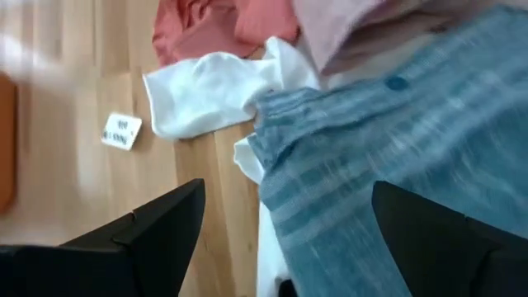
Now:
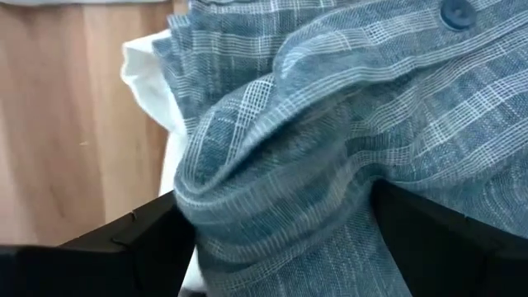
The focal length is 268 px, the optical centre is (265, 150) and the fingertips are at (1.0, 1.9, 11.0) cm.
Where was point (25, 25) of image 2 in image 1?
[190, 147]
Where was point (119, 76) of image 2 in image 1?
[232, 161]
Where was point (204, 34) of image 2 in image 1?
[269, 128]
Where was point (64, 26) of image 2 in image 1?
[206, 144]
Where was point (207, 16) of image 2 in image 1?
[270, 120]
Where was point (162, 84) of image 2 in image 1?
[254, 160]
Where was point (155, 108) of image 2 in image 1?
[252, 174]
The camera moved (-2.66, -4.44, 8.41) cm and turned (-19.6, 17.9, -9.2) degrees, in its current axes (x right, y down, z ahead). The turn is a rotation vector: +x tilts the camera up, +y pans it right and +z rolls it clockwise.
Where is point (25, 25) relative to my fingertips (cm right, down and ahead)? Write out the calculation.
Same point in image 1: (190, 147)
Lens distortion: small
Without the rotation = (190, 147) rotated by (19.6, -17.9, 9.2) degrees = (86, 19)
Shift in x = 86 - 25 = 61 px
Pixels from centre = 86 - 265 = -179 px
Depth = (focal length · move right - pixels from centre · move ahead) / shift = (268 · (-2.66) - (-179) · 8.41) / 61 = (-712.88 - (-1505.39)) / 61 = 792.51 / 61 = 13.0 cm
Right of the camera ≈ -11.8 cm
Down from the camera ≈ -6.2 cm
From the fingertips = (right, down, depth) - fingertips = (-11.8, -6.2, 13.0) - (1.0, 1.9, 11.0) = (-12.8, -8.1, 2.0) cm
Between the fingers? no
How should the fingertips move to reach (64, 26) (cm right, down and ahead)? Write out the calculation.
Same point in image 1: (206, 144)
Lens distortion: small
Without the rotation = (206, 144) rotated by (19.6, -17.9, 9.2) degrees = (109, 20)
Shift in x = 109 - 64 = 45 px
Pixels from centre = 109 - 265 = -156 px
Depth = (focal length · move right - pixels from centre · move ahead) / shift = (268 · (-2.66) - (-156) · 8.41) / 45 = (-712.88 - (-1311.96)) / 45 = 599.08 / 45 = 13.3 cm
Right of the camera = (x - centre x) · depth / focal length = (64 - 265) · 13.3 / 268 = -10.0 cm
Down from the camera = (y - centre y) · depth / focal length = (26 - 150) · 13.3 / 268 = -6.2 cm
From the fingertips = (right, down, depth) - fingertips = (-10.0, -6.2, 13.3) - (1.0, 1.9, 11.0) = (-11.0, -8.1, 2.3) cm
Between the fingers? no
